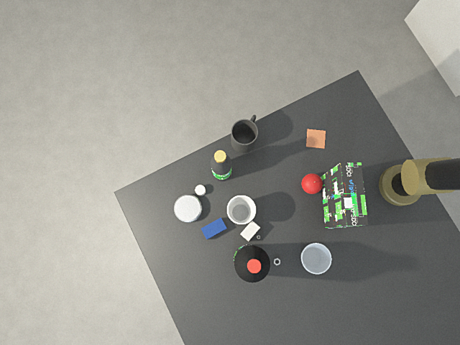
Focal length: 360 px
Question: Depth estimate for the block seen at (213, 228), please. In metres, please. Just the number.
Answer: 1.10

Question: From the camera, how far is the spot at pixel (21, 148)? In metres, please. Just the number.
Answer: 1.85

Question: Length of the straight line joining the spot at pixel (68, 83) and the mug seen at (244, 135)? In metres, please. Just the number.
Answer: 1.20

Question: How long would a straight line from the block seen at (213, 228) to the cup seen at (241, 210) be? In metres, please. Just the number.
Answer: 0.11

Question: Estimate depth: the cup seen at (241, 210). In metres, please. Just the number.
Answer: 1.14

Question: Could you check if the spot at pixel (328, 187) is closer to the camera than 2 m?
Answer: yes

